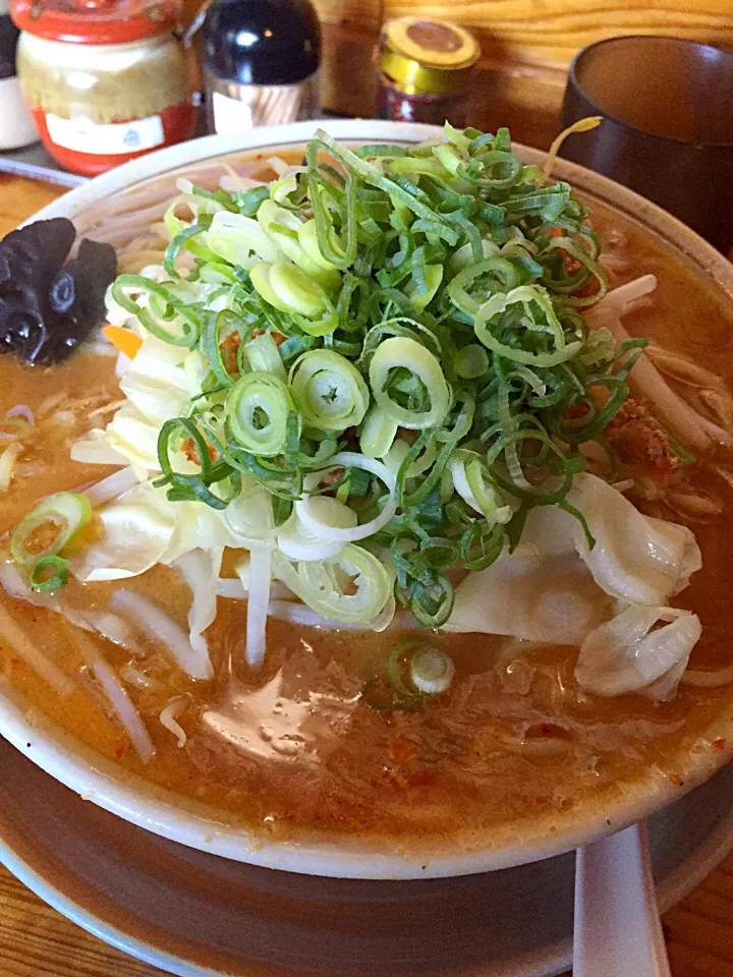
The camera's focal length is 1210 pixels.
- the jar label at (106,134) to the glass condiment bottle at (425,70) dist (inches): 5.4
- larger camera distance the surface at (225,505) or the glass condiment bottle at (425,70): glass condiment bottle at (425,70)
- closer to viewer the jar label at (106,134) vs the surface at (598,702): surface at (598,702)
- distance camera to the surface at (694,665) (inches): 13.3
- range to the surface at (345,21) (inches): 22.2
